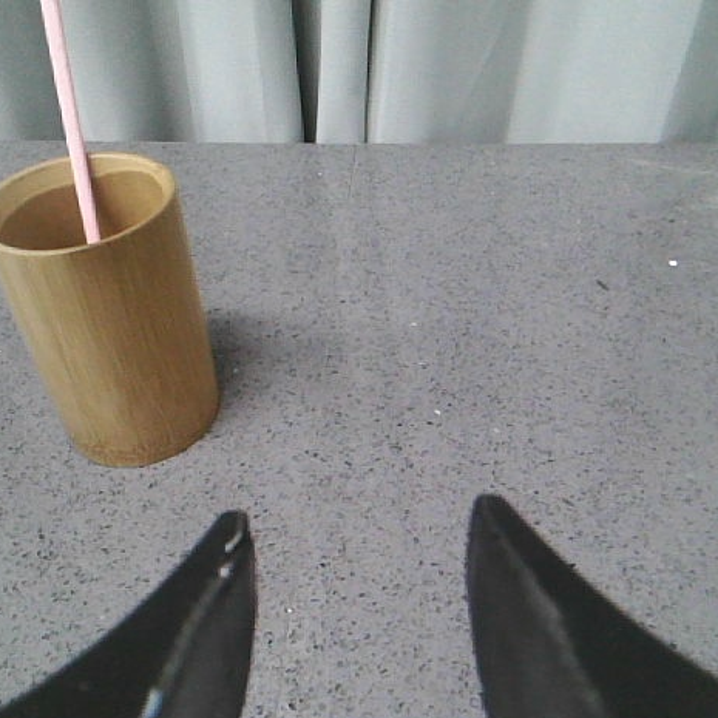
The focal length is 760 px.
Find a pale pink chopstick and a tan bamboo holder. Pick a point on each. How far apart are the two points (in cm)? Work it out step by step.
Pale pink chopstick: at (70, 124), depth ≈ 33.4 cm
Tan bamboo holder: at (107, 312), depth ≈ 30.8 cm
Difference across the image ≈ 8.7 cm
Depth difference = 33.4 - 30.8 = 2.6 cm
Distance = √(difference across the image² + depth difference²) = √(8.7² + 2.6²) = 9.1 cm
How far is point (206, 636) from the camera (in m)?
0.08
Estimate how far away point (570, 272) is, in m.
0.49
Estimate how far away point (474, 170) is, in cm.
58.8
